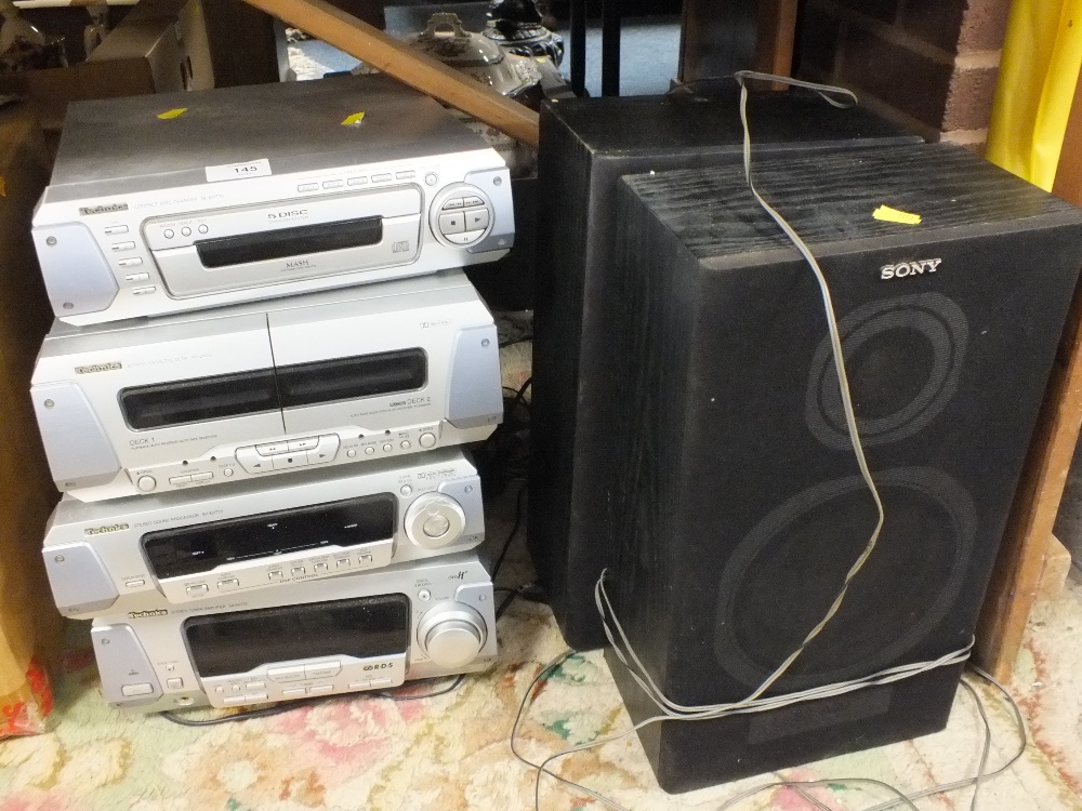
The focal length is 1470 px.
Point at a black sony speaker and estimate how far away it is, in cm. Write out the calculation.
Position in the image: (594, 300)
Edges: (564, 637), (689, 96)
Size in pixels = sqrt((689 - 564)^2 + (637 - 96)^2) = 555 px
Real size ≈ 36.9 cm
Distance from the camera = focal length * real size / size in pixels = 1470 * 36.9 / 555 = 97.7 cm
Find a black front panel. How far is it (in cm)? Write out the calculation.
Position in the image: (271, 534)
Edges: (145, 556), (396, 513)
Size in pixels = sqrt((396 - 145)^2 + (556 - 513)^2) = 255 px
Real size ≈ 16.3 cm
Distance from the camera = focal length * real size / size in pixels = 1470 * 16.3 / 255 = 94.0 cm
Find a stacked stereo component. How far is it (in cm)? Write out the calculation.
Position in the image: (268, 388)
Edges: (268, 700), (273, 85)
Size in pixels = sqrt((273 - 268)^2 + (700 - 85)^2) = 615 px
Real size ≈ 38.1 cm
Distance from the camera = focal length * real size / size in pixels = 1470 * 38.1 / 615 = 91.1 cm
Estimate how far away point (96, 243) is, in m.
0.846
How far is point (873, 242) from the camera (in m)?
0.802
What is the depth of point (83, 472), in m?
0.884
